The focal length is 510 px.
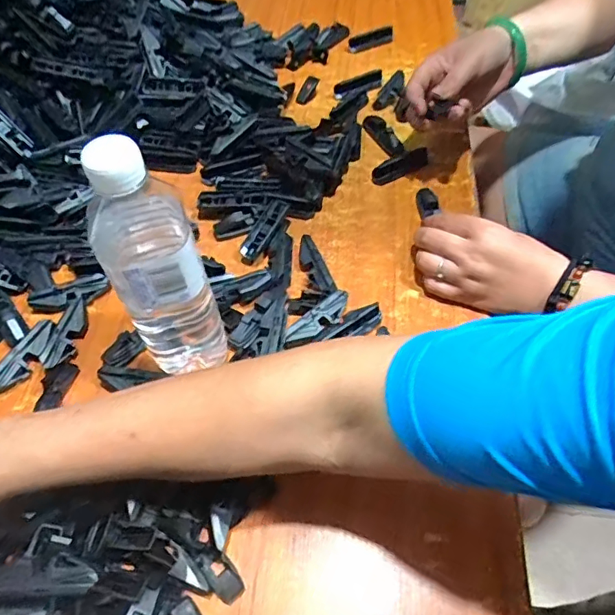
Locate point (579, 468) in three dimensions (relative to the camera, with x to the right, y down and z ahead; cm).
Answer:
(10.9, 6.5, 20.3)

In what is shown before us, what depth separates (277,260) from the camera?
19.52 inches

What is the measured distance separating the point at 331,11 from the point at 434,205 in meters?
0.564

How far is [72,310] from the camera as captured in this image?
1.557ft

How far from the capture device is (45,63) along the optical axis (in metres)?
0.622

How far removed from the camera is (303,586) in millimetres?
340

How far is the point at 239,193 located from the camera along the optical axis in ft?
1.793

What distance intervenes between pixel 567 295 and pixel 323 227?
0.246 meters

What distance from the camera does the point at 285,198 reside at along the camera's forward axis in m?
0.535

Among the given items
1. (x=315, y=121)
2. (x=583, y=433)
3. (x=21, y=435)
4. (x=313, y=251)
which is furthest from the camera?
(x=315, y=121)

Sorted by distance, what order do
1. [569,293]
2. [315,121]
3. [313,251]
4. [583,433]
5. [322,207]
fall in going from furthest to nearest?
1. [315,121]
2. [322,207]
3. [313,251]
4. [569,293]
5. [583,433]

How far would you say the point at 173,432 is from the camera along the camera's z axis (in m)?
0.295

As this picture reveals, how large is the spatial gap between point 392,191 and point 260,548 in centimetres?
38.9

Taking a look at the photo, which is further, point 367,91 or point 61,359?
point 367,91

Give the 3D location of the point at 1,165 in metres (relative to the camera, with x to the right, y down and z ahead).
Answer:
(-0.347, -0.160, 0.580)

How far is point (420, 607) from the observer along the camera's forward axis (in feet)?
1.079

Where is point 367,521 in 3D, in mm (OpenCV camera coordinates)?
(43, 153, 363)

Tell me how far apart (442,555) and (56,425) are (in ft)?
0.883

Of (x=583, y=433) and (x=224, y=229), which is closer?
(x=583, y=433)

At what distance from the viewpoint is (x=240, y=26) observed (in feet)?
2.558

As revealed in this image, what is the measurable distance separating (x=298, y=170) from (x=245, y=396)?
332 millimetres

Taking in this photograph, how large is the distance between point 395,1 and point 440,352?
0.798 metres
